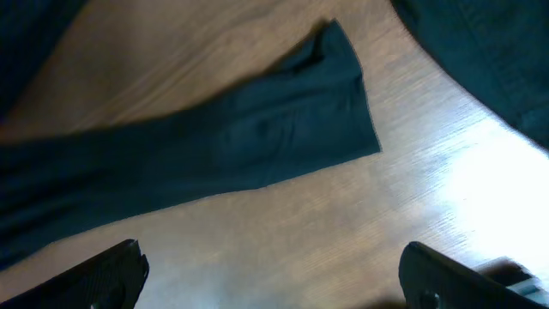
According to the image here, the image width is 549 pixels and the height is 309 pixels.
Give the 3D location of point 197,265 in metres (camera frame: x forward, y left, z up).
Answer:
(0.318, 0.085, -0.129)

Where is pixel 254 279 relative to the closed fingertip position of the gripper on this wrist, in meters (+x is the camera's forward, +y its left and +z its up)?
(0.212, 0.019, -0.104)

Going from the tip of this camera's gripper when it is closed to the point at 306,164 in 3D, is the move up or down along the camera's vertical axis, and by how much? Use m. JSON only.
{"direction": "up", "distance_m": 0.024}

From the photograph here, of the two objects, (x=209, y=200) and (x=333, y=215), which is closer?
(x=333, y=215)

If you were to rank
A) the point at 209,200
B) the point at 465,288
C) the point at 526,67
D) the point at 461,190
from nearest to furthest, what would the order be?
the point at 465,288 < the point at 526,67 < the point at 461,190 < the point at 209,200

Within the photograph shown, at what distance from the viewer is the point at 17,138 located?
336mm

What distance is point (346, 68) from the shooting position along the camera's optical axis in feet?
0.81

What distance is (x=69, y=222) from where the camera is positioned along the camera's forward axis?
0.34m

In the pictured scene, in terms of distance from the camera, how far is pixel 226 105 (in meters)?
0.28

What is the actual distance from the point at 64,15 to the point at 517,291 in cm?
51.0

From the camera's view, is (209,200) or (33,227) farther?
(33,227)

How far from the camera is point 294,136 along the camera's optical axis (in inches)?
10.56

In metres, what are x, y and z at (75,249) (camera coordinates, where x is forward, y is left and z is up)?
(0.350, 0.249, -0.122)

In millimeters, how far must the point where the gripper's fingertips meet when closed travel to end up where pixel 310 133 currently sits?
182

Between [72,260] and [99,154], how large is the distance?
15.4cm

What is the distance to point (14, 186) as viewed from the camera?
340 millimetres

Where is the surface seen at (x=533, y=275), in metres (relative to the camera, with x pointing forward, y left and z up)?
(0.247, -0.234, -0.108)

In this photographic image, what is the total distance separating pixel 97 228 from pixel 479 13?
0.44 metres

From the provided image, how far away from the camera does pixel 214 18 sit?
264 mm

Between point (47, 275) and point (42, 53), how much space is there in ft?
0.93

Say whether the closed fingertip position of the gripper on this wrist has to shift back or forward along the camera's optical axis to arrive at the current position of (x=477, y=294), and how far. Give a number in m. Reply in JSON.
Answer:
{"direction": "back", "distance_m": 0.033}

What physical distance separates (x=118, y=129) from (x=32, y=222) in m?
0.18

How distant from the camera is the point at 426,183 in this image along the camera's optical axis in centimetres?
25.4

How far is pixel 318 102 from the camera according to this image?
257mm

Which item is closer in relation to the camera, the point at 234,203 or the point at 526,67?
the point at 526,67

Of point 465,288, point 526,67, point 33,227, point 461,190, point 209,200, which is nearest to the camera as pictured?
point 465,288

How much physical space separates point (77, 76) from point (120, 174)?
11.7 cm
